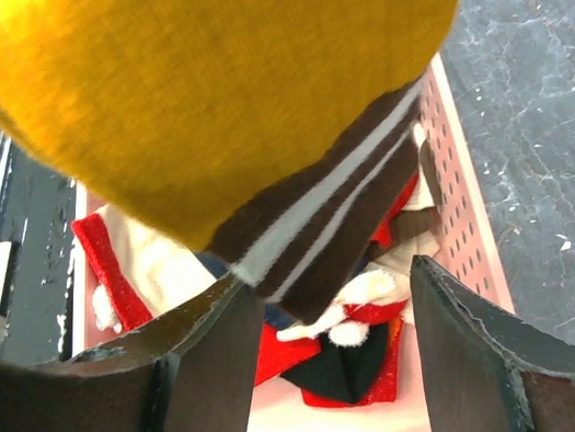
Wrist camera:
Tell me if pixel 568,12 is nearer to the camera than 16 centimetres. no
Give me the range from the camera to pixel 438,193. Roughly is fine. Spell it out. twenty-eight centimetres
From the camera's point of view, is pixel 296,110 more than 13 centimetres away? no
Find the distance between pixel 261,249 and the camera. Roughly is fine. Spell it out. eleven centimetres
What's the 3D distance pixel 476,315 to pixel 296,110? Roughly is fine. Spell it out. five centimetres
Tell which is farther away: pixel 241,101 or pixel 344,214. pixel 344,214
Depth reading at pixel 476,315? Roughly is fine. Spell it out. nine centimetres
